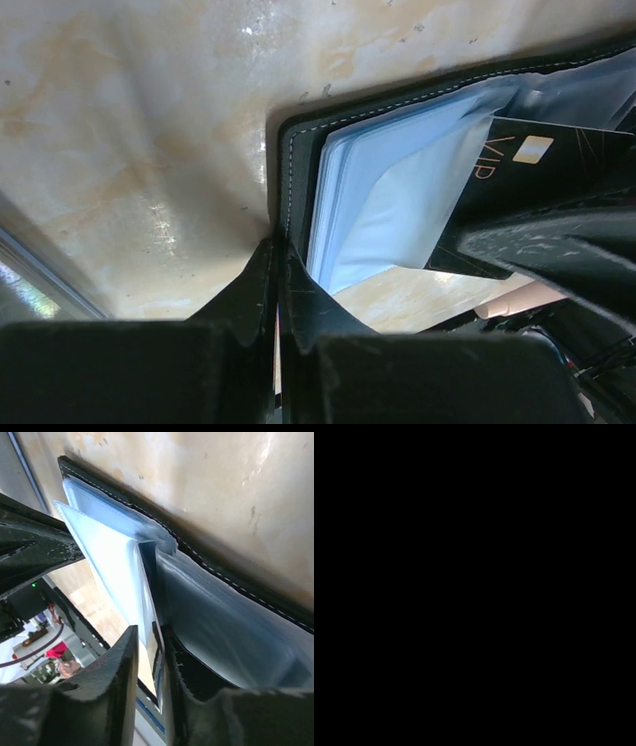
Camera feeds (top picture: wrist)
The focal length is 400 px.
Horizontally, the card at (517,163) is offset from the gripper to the right.
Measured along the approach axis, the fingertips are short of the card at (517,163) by 22 millimeters.
